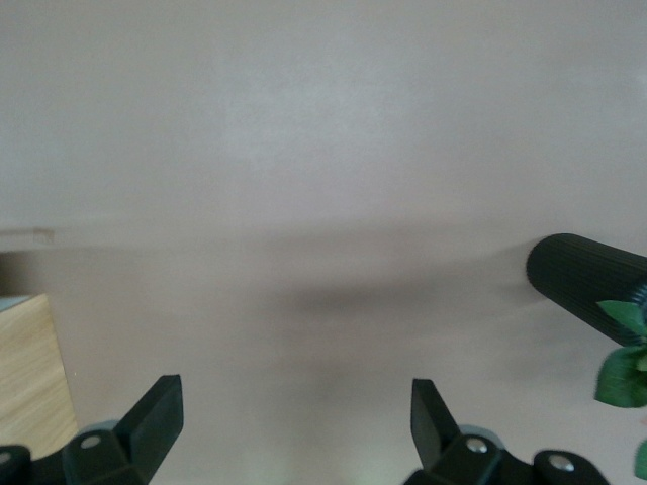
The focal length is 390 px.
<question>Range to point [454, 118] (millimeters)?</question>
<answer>511</answer>
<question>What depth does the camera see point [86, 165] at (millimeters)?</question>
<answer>533</answer>
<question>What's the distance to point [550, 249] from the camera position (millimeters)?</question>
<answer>510</answer>
